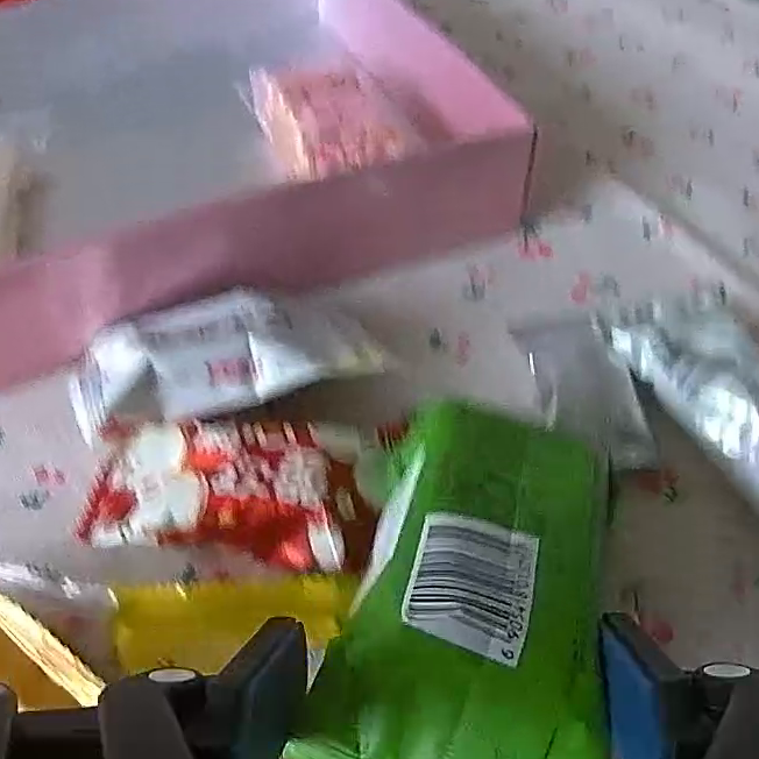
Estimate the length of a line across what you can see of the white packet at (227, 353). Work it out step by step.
Actual span ≈ 8.7 cm
Edges: (71, 395), (352, 320)
Apparent span = √((352 − 71)² + (395 − 320)²) = 291 px
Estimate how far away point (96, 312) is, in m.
0.239
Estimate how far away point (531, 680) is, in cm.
13.3
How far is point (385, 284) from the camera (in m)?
0.283
